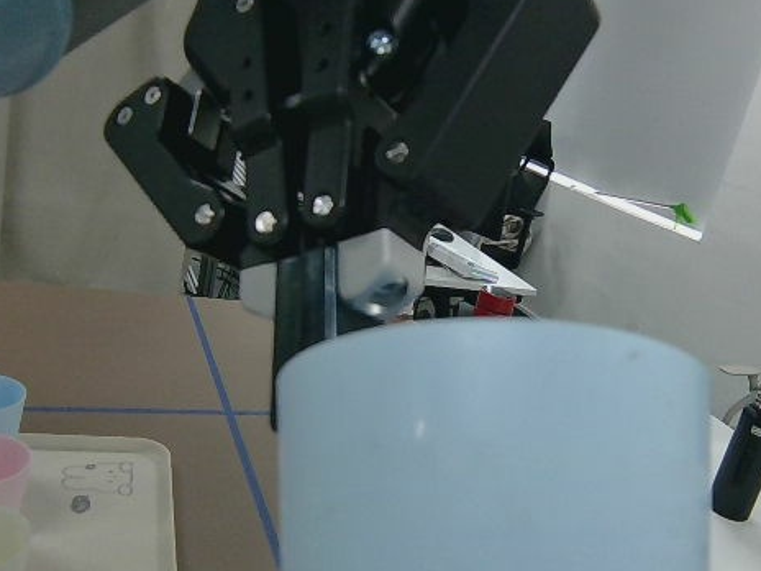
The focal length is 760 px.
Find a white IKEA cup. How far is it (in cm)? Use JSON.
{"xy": [494, 502], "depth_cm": 11.7}
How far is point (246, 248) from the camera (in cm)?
21.3
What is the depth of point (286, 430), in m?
0.141
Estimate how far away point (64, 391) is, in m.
0.887
